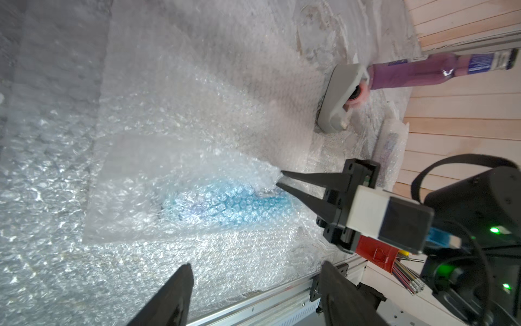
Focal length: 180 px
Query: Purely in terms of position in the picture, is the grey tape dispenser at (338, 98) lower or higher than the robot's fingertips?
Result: higher
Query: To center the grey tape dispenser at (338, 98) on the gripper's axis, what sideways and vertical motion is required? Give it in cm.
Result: right by 15.0 centimetres, then up by 4.2 centimetres
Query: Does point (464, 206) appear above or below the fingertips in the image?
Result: above
